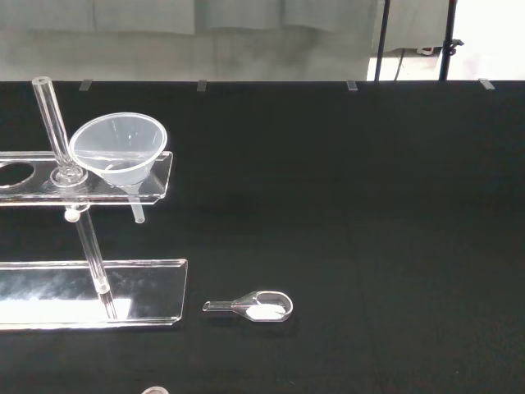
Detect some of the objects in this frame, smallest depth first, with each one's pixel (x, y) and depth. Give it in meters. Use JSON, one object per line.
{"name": "clear plastic funnel", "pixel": [122, 148], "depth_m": 0.521}
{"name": "clear plastic scoop", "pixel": [263, 305], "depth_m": 0.602}
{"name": "clear acrylic funnel stand", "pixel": [93, 292], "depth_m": 0.620}

